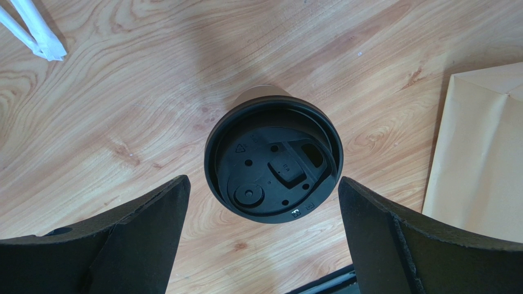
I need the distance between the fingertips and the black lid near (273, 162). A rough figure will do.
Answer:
15 mm.
